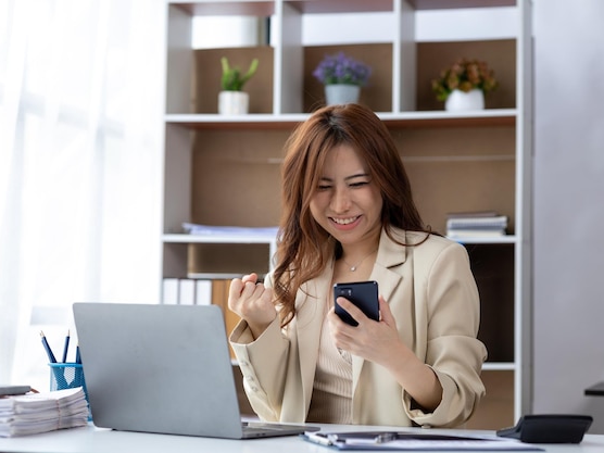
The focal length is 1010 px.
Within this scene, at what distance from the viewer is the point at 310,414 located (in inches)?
90.7

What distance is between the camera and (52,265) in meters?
3.60

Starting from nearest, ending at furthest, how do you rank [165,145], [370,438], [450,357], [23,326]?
[370,438] → [450,357] → [23,326] → [165,145]

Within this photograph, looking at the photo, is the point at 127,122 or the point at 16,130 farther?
the point at 127,122

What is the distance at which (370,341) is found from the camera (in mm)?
1922

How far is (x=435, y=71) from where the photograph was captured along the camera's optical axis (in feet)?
14.3

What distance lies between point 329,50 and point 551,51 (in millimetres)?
1253

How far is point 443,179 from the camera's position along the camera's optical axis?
4259 mm

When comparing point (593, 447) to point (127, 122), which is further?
point (127, 122)

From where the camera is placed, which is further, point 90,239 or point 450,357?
point 90,239

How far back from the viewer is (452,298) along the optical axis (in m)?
2.24

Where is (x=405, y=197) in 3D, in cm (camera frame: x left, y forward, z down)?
(-25, 239, -7)

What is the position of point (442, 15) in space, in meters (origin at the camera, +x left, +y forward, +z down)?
(-0.74, 5.36, -1.12)

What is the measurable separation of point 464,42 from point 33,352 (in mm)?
2206

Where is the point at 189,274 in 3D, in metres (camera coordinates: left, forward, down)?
(0.50, 4.46, 0.21)

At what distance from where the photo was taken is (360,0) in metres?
4.10

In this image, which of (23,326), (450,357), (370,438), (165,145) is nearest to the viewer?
(370,438)

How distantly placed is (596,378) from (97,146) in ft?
8.57

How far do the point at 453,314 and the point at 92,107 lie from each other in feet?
6.85

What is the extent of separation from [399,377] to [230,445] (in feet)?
1.68

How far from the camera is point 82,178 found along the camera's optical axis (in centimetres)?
378

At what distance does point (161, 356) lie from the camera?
176cm

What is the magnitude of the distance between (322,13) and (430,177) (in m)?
0.84
